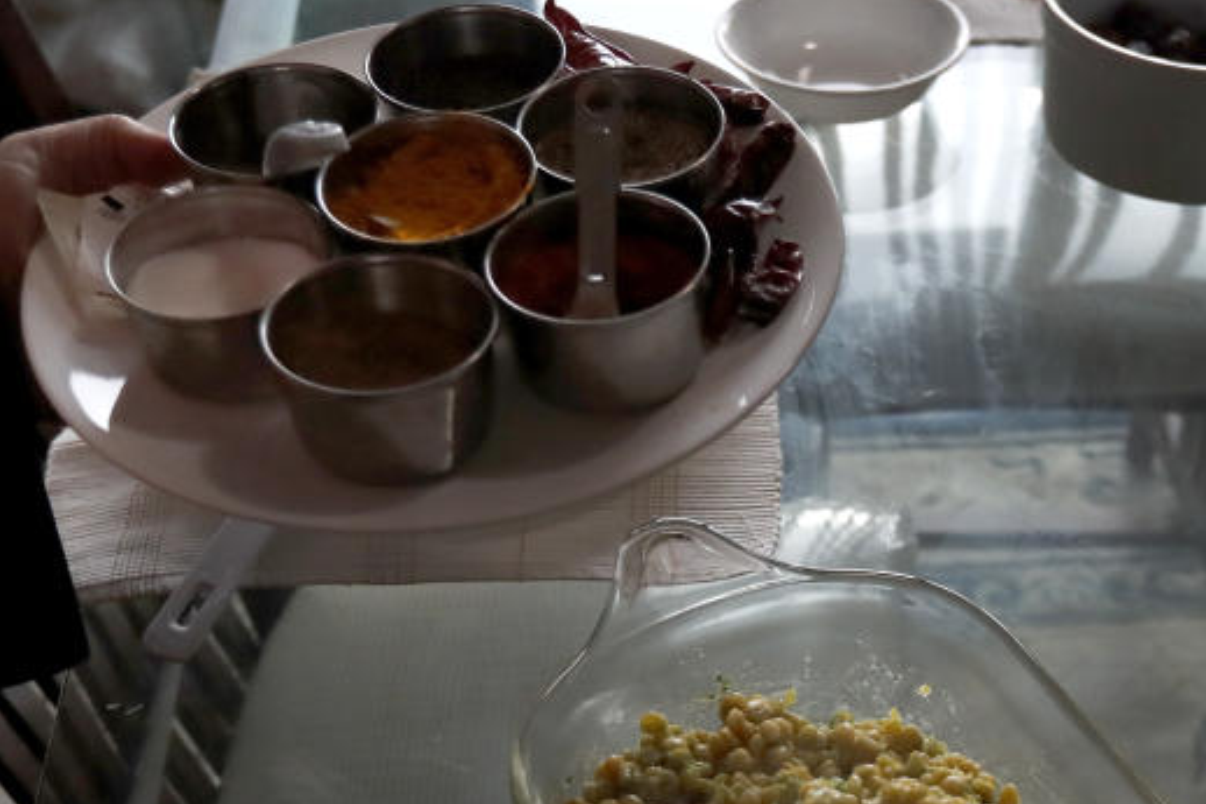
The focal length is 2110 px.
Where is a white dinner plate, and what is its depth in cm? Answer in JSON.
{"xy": [518, 432], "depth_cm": 80.8}
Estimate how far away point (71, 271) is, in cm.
83.5
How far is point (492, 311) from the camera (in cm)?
79.0
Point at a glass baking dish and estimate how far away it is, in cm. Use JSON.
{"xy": [1058, 793], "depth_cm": 75.1}
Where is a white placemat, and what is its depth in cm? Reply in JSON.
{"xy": [557, 544], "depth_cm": 88.1}
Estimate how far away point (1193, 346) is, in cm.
97.1
